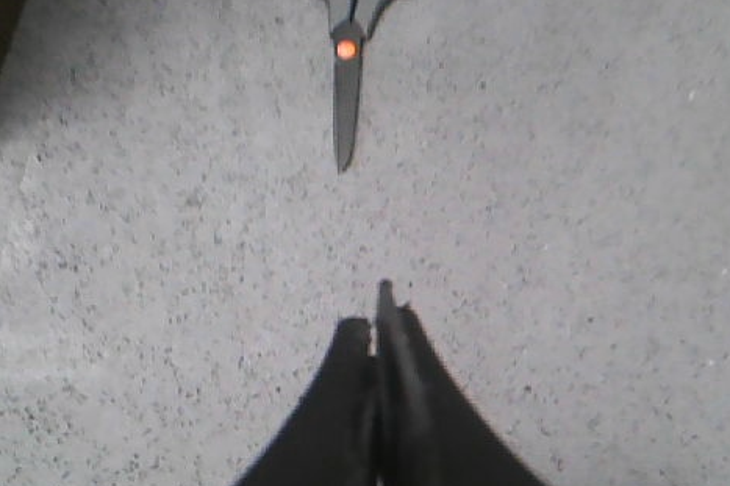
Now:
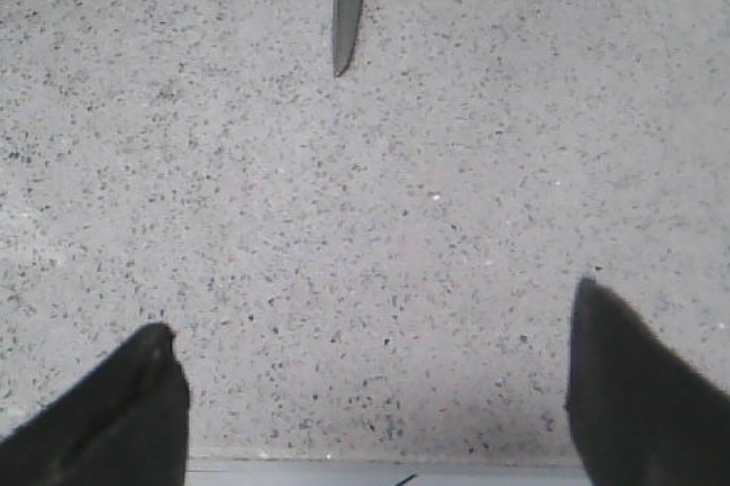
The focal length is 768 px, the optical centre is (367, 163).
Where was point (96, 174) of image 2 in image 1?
[134, 275]
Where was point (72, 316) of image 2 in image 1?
[119, 400]
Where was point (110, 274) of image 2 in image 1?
[150, 360]
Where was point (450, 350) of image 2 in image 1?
hidden
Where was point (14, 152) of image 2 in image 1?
[63, 262]
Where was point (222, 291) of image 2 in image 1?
[251, 367]
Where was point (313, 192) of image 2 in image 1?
[326, 274]
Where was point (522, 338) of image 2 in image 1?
[527, 388]
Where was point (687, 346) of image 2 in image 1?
[680, 383]
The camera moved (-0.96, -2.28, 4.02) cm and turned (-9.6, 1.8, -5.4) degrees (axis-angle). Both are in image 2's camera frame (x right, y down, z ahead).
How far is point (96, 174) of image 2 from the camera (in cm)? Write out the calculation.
In image 1: (134, 275)
Lens distortion: small
Without the rotation = (134, 275) rotated by (9.6, -1.8, 5.4) degrees = (106, 123)
Disparity in y = 123 - 174 = -51 px
Pixels from centre = 123 - 163 = -40 px
Depth = (focal length × move down - pixels from centre × move ahead) / disparity = (768 × (-2.28) - (-40) × 4.02) / (-51) = (-1751.04 - (-160.8)) / (-51) = -1590.24 / (-51) = 31.2 cm
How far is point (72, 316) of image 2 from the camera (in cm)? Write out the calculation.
In image 1: (119, 400)
Lens distortion: small
Without the rotation = (119, 400) rotated by (9.6, -1.8, 5.4) degrees = (86, 242)
Disparity in y = 242 - 316 = -74 px
Pixels from centre = 242 - 163 = 79 px
Depth = (focal length × move down - pixels from centre × move ahead) / disparity = (768 × (-2.28) - 79 × 4.02) / (-74) = (-1751.04 - 317.58) / (-74) = -2068.62 / (-74) = 28.0 cm
